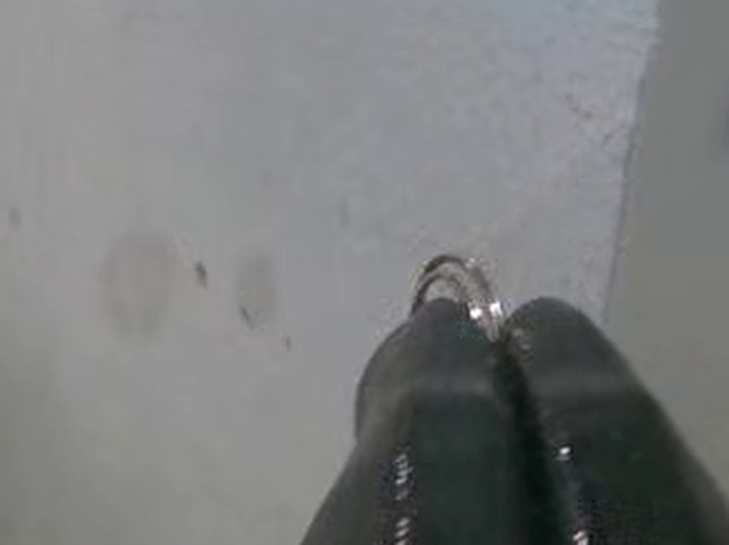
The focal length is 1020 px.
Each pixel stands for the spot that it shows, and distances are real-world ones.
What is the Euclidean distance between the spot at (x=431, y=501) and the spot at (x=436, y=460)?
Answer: Roughly 0.4 centimetres
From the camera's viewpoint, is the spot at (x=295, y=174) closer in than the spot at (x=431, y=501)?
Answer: No
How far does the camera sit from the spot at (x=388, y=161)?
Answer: Roughly 25.1 centimetres
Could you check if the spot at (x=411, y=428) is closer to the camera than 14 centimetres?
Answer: Yes
